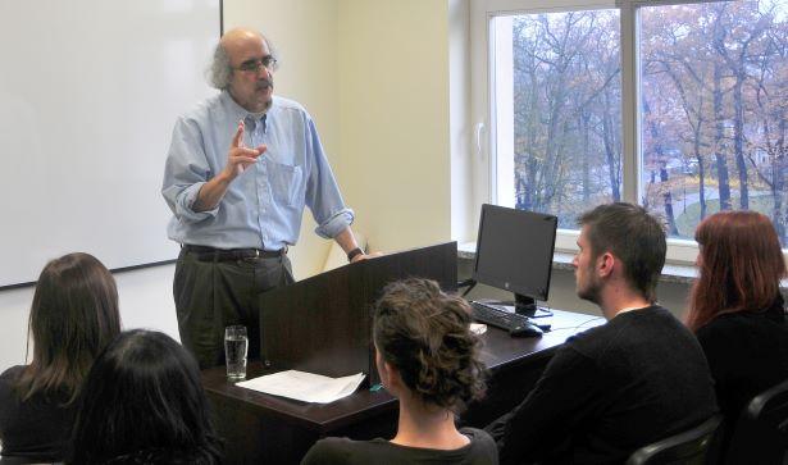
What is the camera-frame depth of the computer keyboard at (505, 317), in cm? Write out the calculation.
Edge pixels: (471, 305), (549, 331)
Actual size across the view ≈ 28.8 cm
Size in the image = √((549 − 471)² + (331 − 305)²) = 82 px
Focal length ≈ 930 px
Distance = focal length × actual size / size in the image = 930 × 28.8 / 82 = 326.6 cm
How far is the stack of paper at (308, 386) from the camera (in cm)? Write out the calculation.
Edge pixels: (234, 384), (357, 389)
Actual size across the view ≈ 32.5 cm
Size in the image = √((357 − 234)² + (389 − 384)²) = 123 px
Distance = focal length × actual size / size in the image = 930 × 32.5 / 123 = 245.7 cm
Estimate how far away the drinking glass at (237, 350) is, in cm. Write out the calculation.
Edge pixels: (236, 325), (236, 382)
Actual size across the view ≈ 15.8 cm
Size in the image = 382 − 325 = 57 px
Distance = focal length × actual size / size in the image = 930 × 15.8 / 57 = 257.8 cm
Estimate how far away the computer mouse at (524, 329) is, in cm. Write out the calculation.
Edge pixels: (508, 331), (543, 330)
Actual size across the view ≈ 11.6 cm
Size in the image = √((543 − 508)² + (331 − 330)²) = 35 px
Distance = focal length × actual size / size in the image = 930 × 11.6 / 35 = 308.2 cm
